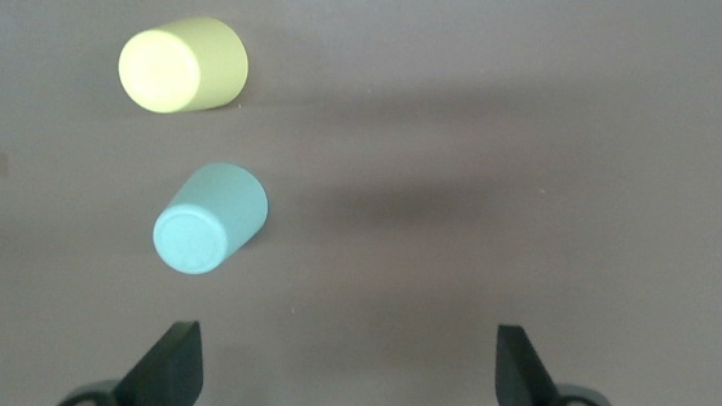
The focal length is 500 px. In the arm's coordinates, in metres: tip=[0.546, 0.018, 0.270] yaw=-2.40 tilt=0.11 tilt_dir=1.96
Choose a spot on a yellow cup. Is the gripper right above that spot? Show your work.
Yellow cup: pixel (186, 65)
Spot straight below the gripper: (384, 153)
Error right in the picture: about -0.127 m
Error up in the picture: about 0.080 m
Picture right, in the arm's axes = (cos(yaw), sin(yaw)) = (cos(-2.40), sin(-2.40)) = (-0.737, -0.675)
Picture up, in the arm's axes = (-sin(yaw), cos(yaw)) = (0.675, -0.737)
Move = error right * picture right + error up * picture up = -0.127 * (-0.737, -0.675) + 0.080 * (0.675, -0.737) = (0.148, 0.027) m
New position = tip + move = (0.546, 0.018) + (0.148, 0.027) = (0.694, 0.045) m
Length of the move = sqrt(0.148^2 + 0.027^2) = 0.150 m
Lined up (within 0.02 m)? 0.150 >= 0.02, so no
